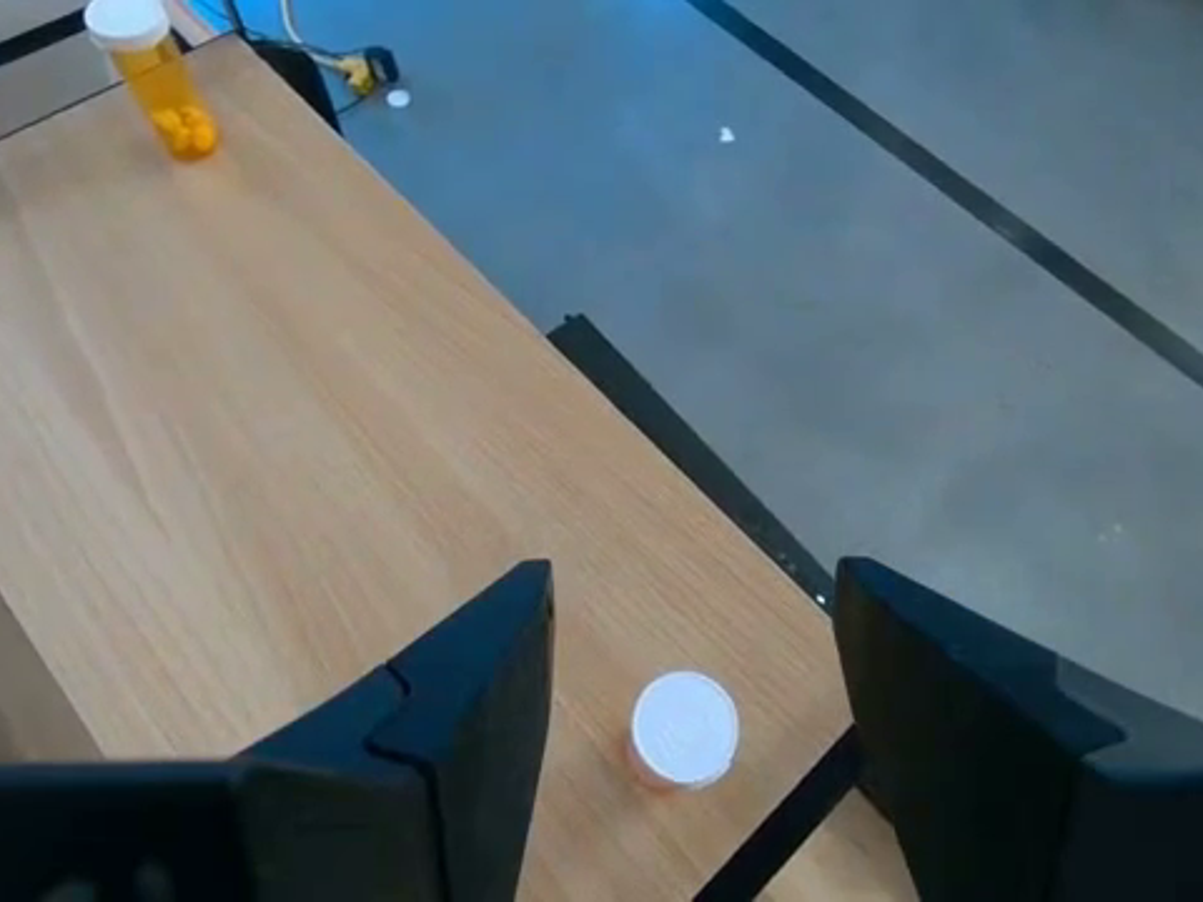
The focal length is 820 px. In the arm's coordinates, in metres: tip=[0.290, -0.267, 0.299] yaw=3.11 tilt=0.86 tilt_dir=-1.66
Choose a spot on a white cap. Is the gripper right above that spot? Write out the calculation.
White cap: at (682, 722)
Going straight down, the gripper lands at: (649, 724)
Offset right in the image: about 0.008 m
Offset up in the image: about 0.000 m
Image right, in the arm's axes = (cos(yaw), sin(yaw)) = (cos(3.11), sin(3.11)) = (-1.000, 0.032)
Image up, in the arm's axes = (-sin(yaw), cos(yaw)) = (-0.032, -1.000)
Move = offset right * image right + offset up * image up = 0.008 * (-1.000, 0.032) + 0.000 * (-0.032, -1.000) = (-0.008, 0.000) m
New position = tip + move = (0.290, -0.267) + (-0.008, 0.000) = (0.282, -0.267) m
Distance to move = sqrt((-0.008)^2 + 0.000^2) = 0.008 m
Lined up (within 0.02 m)? 0.008 < 0.02, so yes
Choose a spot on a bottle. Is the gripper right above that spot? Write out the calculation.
Bottle: at (189, 126)
Going straight down, the gripper lands at: (649, 724)
Offset right in the image: about -0.179 m
Offset up in the image: about 0.232 m
Image right, in the arm's axes = (cos(yaw), sin(yaw)) = (cos(3.11), sin(3.11)) = (-1.000, 0.032)
Image up, in the arm's axes = (-sin(yaw), cos(yaw)) = (-0.032, -1.000)
Move = offset right * image right + offset up * image up = -0.179 * (-1.000, 0.032) + 0.232 * (-0.032, -1.000) = (0.172, -0.238) m
New position = tip + move = (0.290, -0.267) + (0.172, -0.238) = (0.462, -0.505) m
Distance to move = sqrt(0.172^2 + (-0.238)^2) = 0.294 m
Lined up (within 0.02 m)? 0.294 >= 0.02, so no
